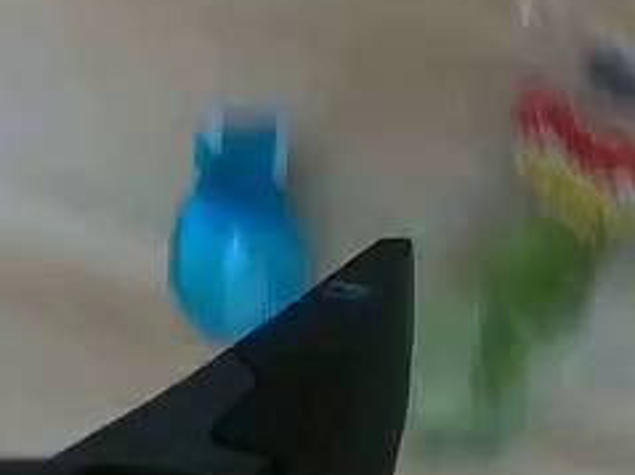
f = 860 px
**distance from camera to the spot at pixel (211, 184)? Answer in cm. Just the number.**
12.5

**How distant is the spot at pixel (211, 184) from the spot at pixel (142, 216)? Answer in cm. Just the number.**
2.5

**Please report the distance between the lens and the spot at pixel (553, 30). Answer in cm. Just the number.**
10.8

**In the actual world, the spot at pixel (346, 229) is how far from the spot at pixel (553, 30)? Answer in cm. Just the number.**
4.5

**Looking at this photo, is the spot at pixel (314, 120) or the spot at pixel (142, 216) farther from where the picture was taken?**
spot at pixel (142, 216)

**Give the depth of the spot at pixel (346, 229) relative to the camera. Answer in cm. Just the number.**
13.4

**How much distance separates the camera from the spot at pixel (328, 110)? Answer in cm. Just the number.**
12.5

